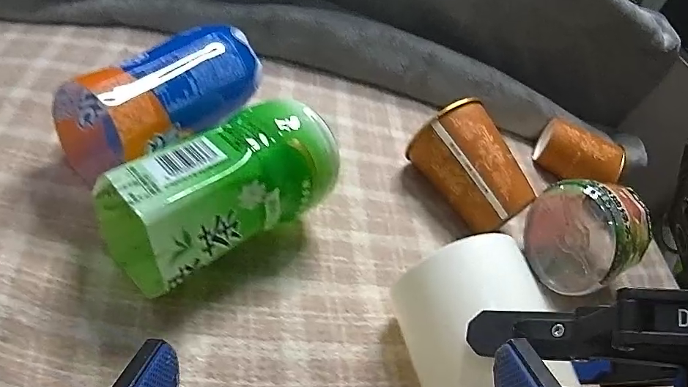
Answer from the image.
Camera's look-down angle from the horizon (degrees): 40°
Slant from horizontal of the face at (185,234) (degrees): 53°
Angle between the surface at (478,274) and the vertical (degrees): 61°
